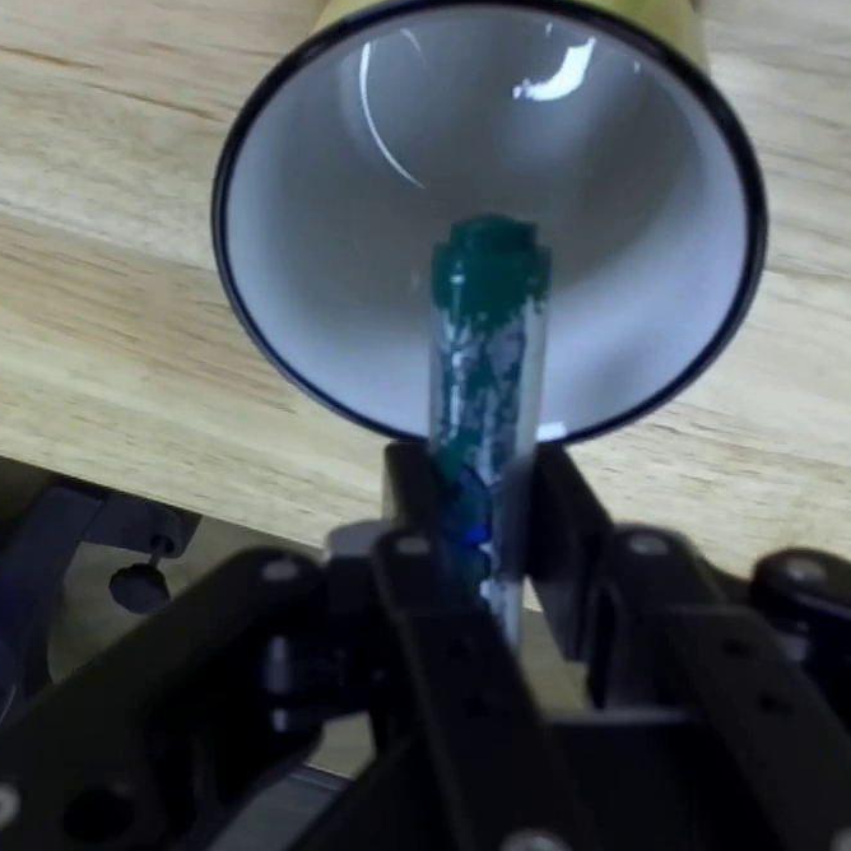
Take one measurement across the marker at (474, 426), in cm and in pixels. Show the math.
Physical size ≈ 1.8 cm
Endpoints: (430, 426), (537, 428)
Size in pixels = √((537 - 430)² + (428 - 426)²) = 107 px
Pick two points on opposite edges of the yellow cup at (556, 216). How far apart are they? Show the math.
Physical size ≈ 9.3 cm
Endpoints: (213, 208), (766, 222)
Size in pixels = √((766 - 213)² + (222 - 208)²) = 553 px
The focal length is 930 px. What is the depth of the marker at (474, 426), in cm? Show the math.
Depth = focal length × physical size / size in pixels = 930 × 1.8 / 107 = 15.6 cm
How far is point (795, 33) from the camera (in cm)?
21.0
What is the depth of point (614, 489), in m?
0.32
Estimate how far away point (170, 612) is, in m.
0.11
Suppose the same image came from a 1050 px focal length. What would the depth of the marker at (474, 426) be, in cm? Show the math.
Depth = focal length × physical size / size in pixels = 1050 × 1.8 / 107 = 17.7 cm
